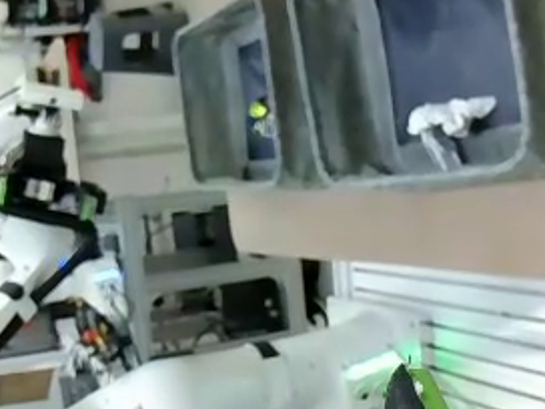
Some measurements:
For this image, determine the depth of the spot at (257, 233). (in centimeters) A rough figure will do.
106

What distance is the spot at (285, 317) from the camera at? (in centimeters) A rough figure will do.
268

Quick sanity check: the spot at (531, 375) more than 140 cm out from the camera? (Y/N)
N

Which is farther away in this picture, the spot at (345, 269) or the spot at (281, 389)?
spot at (345, 269)

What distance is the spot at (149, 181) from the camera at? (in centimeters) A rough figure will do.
364

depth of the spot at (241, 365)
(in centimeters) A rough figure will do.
93

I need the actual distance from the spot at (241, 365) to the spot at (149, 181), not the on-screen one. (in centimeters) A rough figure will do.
279

